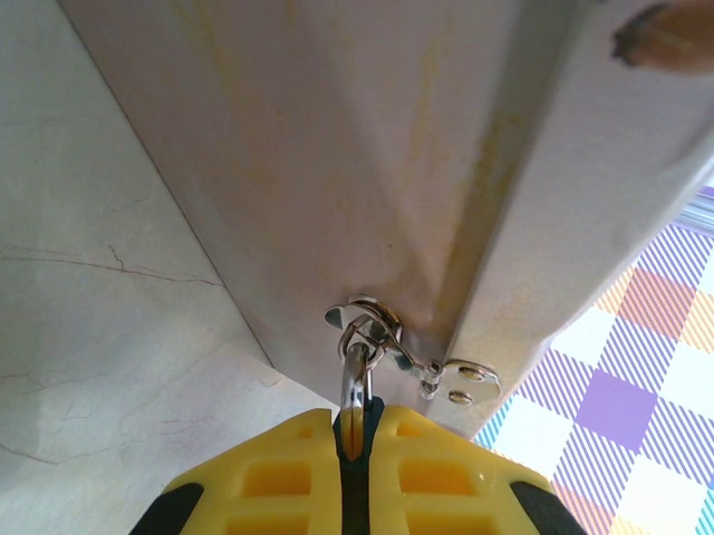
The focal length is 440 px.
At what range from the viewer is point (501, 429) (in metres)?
0.655

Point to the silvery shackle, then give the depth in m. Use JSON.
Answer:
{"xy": [355, 385], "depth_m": 0.086}

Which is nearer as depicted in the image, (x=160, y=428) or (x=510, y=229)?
(x=510, y=229)

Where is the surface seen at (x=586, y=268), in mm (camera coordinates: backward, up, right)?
(-56, 0, 30)

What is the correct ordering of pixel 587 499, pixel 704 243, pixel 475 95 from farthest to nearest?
pixel 704 243
pixel 587 499
pixel 475 95

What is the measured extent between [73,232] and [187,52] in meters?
0.044

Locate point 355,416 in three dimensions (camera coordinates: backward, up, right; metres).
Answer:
(-0.084, -0.028, 0.001)

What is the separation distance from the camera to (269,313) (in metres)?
0.137

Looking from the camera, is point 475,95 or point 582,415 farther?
point 582,415

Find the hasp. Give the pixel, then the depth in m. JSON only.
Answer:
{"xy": [377, 326], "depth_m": 0.092}

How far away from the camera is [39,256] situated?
7.9 cm

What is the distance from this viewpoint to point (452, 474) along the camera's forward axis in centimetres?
6.9

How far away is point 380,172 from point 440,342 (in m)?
0.044

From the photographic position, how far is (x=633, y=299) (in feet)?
2.218

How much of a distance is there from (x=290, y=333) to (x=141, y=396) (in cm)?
4.7

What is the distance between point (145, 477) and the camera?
142mm

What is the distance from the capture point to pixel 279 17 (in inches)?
2.02

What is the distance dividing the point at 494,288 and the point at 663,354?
73.8cm

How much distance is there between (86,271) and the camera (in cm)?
8.9
